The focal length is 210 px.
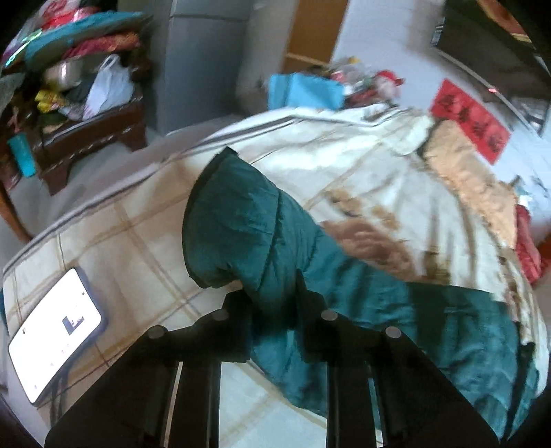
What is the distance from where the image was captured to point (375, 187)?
340 millimetres

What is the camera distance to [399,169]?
1.426 feet

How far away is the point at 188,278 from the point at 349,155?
1.199 ft

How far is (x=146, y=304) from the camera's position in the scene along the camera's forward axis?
0.477 feet

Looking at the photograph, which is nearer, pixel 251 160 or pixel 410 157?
pixel 251 160

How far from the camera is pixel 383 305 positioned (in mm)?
159

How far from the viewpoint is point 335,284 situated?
0.167 meters

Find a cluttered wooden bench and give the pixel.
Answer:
(86, 134)

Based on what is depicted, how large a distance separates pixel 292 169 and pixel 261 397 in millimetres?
291

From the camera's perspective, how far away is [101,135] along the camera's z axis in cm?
75.1

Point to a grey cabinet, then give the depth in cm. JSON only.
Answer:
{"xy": [193, 62], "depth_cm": 86.3}

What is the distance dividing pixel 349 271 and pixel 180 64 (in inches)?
48.98

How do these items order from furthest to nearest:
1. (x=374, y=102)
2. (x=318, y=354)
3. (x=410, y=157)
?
(x=374, y=102), (x=410, y=157), (x=318, y=354)

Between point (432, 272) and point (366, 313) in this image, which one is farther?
point (432, 272)

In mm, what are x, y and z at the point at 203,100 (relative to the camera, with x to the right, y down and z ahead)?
(-437, -795, 1127)

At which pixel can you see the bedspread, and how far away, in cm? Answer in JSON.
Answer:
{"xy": [344, 155], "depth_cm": 37.5}

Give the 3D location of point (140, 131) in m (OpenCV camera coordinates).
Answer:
(-0.735, -0.522, 0.932)

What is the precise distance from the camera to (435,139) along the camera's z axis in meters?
0.657

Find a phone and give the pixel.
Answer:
(51, 334)

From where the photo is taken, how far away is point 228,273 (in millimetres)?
104

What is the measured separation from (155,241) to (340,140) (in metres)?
0.361
